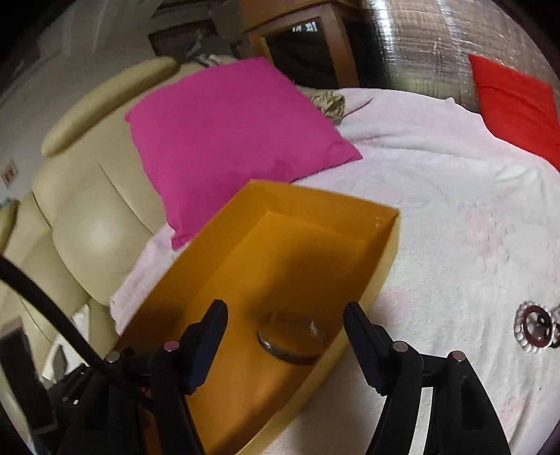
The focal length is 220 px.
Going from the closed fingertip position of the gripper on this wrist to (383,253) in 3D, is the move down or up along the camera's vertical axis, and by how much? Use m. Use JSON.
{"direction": "up", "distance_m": 0.032}

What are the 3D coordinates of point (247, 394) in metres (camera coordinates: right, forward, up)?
(-0.033, 0.163, -0.136)

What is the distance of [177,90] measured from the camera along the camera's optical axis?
1.019 feet

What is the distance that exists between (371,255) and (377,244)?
13mm

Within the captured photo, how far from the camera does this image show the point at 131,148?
1.190ft

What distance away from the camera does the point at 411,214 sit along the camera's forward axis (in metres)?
0.242

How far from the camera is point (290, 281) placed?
229mm

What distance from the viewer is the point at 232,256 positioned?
286 millimetres

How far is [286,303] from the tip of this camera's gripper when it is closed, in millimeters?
86

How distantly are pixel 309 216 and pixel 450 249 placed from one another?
178mm

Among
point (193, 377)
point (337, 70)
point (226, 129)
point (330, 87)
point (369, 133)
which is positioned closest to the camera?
point (193, 377)

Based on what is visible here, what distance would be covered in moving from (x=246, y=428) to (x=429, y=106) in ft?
2.198

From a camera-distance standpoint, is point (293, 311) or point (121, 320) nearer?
point (293, 311)

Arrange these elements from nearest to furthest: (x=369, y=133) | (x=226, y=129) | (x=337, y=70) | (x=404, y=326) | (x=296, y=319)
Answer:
1. (x=404, y=326)
2. (x=296, y=319)
3. (x=226, y=129)
4. (x=369, y=133)
5. (x=337, y=70)

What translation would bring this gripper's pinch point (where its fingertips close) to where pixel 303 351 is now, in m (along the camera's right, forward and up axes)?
(0.017, 0.047, -0.056)

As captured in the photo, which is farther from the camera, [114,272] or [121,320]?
[114,272]

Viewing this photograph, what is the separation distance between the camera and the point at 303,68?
633mm

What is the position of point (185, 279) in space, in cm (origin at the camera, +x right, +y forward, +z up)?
(-12.3, 24.9, -4.1)

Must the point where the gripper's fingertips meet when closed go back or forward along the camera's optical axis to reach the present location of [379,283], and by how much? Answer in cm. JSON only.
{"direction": "forward", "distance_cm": 4.3}

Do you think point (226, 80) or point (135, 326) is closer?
point (135, 326)

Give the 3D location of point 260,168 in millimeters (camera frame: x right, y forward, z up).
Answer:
(-36, 322, 124)

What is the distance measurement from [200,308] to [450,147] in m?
0.538

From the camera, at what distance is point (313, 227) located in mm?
267

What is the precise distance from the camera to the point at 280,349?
0.184m

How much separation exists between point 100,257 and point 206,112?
365mm

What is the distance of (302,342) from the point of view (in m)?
0.182

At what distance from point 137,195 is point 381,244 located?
44.8cm
